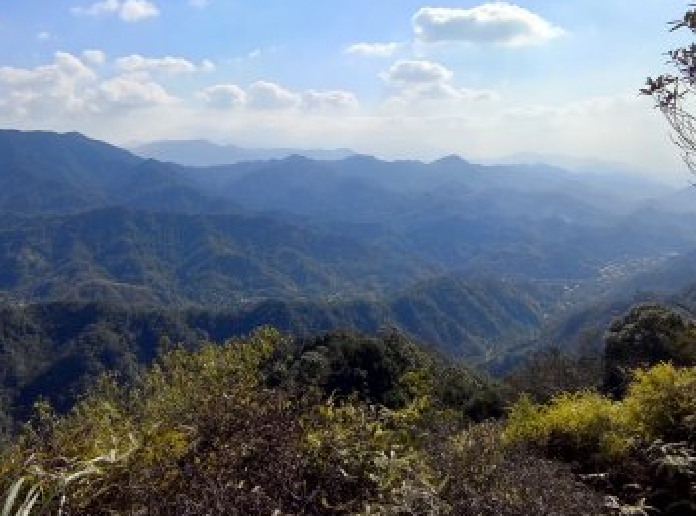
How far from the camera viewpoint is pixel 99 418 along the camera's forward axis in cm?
266

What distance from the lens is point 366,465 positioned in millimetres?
2574

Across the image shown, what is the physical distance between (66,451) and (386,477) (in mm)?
1016

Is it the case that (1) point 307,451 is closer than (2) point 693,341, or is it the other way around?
(1) point 307,451

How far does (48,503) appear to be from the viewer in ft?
5.50

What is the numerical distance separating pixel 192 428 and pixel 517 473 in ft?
3.96

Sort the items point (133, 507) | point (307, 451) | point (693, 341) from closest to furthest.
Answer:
point (133, 507) → point (307, 451) → point (693, 341)

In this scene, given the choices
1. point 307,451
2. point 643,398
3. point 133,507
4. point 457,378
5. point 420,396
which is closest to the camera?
point 133,507

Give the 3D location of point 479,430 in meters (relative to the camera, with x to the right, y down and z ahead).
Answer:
(0.59, 0.77, 3.58)

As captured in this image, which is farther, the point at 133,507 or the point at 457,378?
the point at 457,378

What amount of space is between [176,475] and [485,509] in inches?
39.6

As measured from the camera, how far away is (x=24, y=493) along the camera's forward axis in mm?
2023

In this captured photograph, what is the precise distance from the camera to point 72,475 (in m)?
1.86

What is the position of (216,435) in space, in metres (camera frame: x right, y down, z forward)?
(-0.42, 0.56, 2.43)

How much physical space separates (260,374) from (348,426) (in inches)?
15.7

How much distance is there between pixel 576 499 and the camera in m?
2.96

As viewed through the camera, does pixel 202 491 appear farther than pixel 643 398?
No

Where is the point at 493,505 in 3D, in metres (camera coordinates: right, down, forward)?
(0.46, 0.79, 2.56)

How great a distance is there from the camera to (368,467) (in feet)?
8.44

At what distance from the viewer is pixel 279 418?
2.50 metres

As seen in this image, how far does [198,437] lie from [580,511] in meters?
1.45

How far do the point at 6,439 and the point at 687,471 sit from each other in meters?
2.98

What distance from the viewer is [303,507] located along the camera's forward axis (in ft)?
7.57
